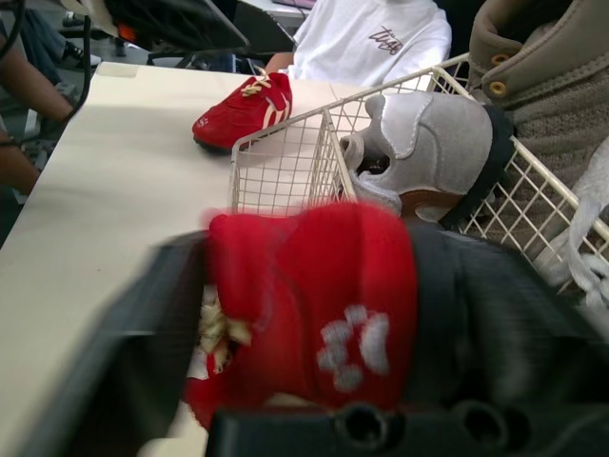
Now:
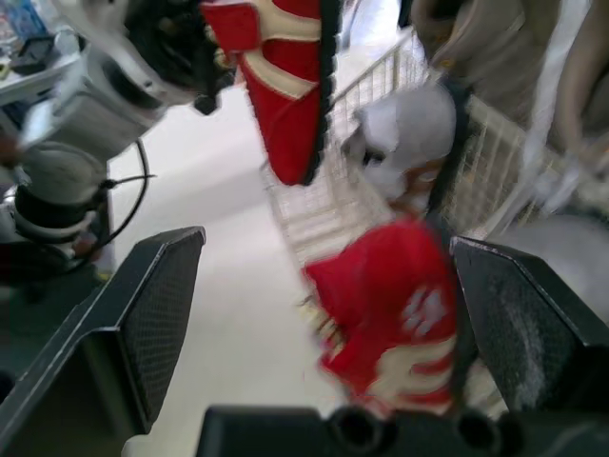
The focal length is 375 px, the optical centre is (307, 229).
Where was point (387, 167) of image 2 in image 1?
[385, 179]
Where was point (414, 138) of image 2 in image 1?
[432, 154]
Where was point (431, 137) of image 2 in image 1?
[453, 162]
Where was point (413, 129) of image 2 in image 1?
[436, 142]
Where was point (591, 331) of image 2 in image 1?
on the gripper
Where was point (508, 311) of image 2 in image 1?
on the gripper
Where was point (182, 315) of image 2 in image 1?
on the gripper
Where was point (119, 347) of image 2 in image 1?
on the gripper
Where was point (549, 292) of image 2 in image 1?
on the gripper
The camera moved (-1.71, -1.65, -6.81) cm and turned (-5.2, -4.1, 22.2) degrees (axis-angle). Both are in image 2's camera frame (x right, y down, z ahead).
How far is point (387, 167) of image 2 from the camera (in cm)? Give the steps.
In image 1: (385, 179)
Lens distortion: small
Without the rotation = (385, 179) rotated by (5.2, 4.1, -22.2) degrees = (382, 111)
Parallax in y = 111 − 167 = -56 px
Pixels from centre = 111 − 229 = -118 px
Depth = (focal length × move down − pixels from centre × move ahead) ÷ parallax = (375 × (-1.65) − (-118) × (-6.81)) ÷ (-56) = (-618.75 − 803.58) ÷ (-56) = -1422.33 ÷ (-56) = 25.4 cm
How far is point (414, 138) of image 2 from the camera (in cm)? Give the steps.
In image 1: (432, 154)
Lens distortion: small
Without the rotation = (432, 154) rotated by (5.2, 4.1, -22.2) degrees = (419, 67)
Parallax in y = 67 − 138 = -71 px
Pixels from centre = 67 − 229 = -162 px
Depth = (focal length × move down − pixels from centre × move ahead) ÷ parallax = (375 × (-1.65) − (-162) × (-6.81)) ÷ (-71) = (-618.75 − 1103.22) ÷ (-71) = -1721.97 ÷ (-71) = 24.3 cm
